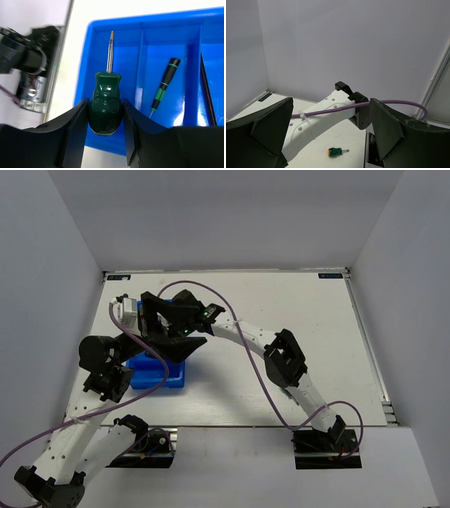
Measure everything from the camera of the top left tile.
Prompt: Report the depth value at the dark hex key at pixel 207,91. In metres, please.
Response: Somewhere near 0.220 metres.

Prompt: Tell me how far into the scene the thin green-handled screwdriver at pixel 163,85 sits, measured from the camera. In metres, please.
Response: Its depth is about 0.238 metres.

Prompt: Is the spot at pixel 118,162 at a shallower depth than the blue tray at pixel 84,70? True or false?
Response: False.

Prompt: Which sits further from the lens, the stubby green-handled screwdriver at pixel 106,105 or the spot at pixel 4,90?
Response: The spot at pixel 4,90, by depth.

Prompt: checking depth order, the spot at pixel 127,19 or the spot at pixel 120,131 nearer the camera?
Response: Pretty sure it's the spot at pixel 127,19.

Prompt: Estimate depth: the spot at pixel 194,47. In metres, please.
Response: Its depth is about 0.227 metres.

